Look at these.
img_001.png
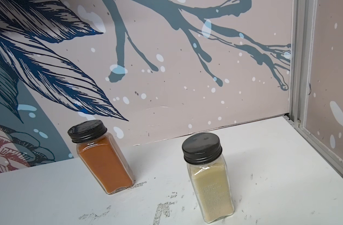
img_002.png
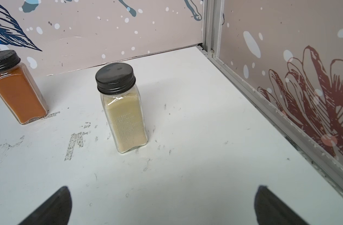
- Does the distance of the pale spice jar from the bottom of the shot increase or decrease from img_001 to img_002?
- Increase.
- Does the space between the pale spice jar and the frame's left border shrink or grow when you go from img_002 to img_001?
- Grow.
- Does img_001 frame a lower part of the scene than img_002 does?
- No.
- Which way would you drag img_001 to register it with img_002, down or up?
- Up.
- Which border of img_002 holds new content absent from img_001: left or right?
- Right.
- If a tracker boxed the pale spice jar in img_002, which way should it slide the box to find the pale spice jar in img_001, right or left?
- Right.
